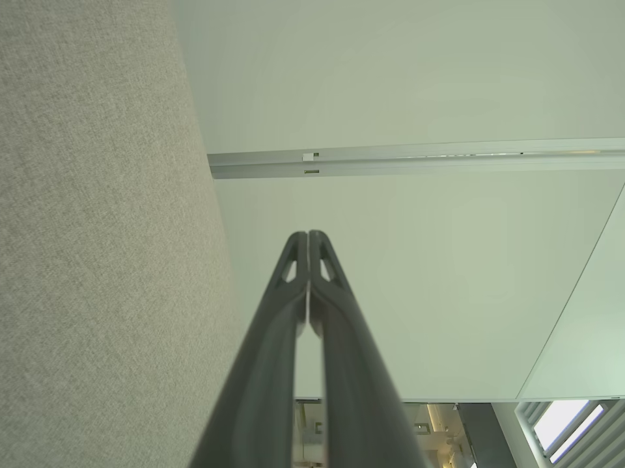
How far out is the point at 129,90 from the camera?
22.2cm

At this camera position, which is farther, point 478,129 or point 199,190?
point 478,129

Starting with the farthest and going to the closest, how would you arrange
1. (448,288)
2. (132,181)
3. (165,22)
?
(448,288) > (165,22) > (132,181)

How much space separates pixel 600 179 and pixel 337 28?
0.662 m

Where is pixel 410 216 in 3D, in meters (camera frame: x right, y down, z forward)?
(0.246, -0.047, 0.796)

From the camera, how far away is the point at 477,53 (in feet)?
1.874

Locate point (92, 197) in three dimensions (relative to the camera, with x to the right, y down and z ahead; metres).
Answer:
(-0.136, -0.023, 0.185)

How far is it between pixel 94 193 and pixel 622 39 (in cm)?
83.1

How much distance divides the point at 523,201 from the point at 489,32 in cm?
38.9

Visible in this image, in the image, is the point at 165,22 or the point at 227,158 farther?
the point at 227,158

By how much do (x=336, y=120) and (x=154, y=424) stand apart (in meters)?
0.605

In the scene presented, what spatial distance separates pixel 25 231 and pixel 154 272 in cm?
11.8

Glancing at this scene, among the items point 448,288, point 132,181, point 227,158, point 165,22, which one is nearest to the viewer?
point 132,181

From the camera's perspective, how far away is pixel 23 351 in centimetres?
14.1

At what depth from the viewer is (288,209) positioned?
2.656 ft

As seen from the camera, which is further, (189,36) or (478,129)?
(478,129)

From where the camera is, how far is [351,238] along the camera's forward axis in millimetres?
848

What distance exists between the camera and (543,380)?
1.165 meters

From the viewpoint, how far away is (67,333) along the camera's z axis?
16.7 centimetres

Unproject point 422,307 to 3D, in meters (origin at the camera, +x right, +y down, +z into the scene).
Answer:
(0.334, 0.221, 0.979)

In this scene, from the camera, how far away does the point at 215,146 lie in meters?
0.710

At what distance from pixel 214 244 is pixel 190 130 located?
14.4cm

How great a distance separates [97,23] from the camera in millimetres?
187
